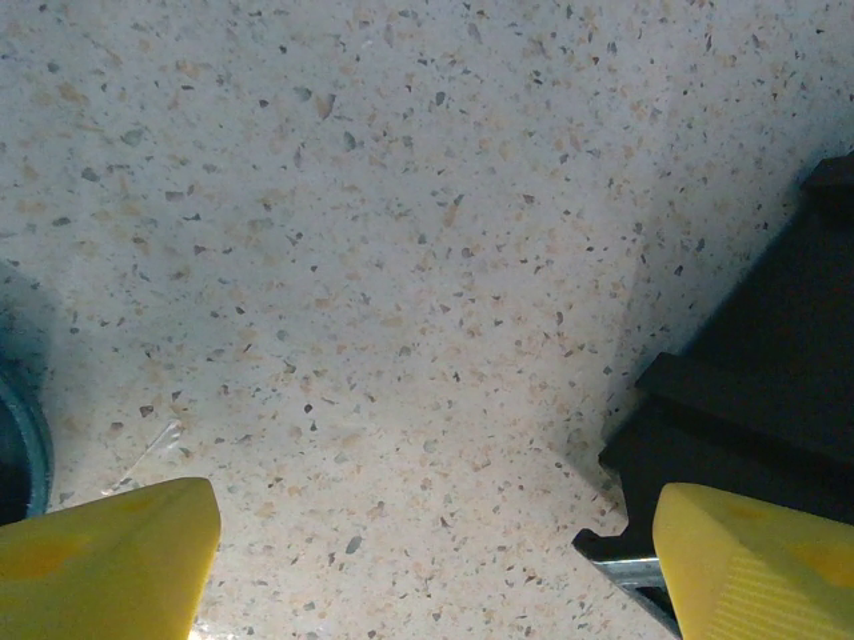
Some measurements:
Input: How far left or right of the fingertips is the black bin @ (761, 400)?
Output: Around 8.4 cm right.
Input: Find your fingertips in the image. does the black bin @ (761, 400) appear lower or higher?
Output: The black bin @ (761, 400) is higher in the image.
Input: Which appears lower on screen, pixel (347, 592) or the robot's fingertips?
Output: Pixel (347, 592) is lower in the photo.
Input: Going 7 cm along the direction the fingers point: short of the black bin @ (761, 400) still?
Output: Nope.
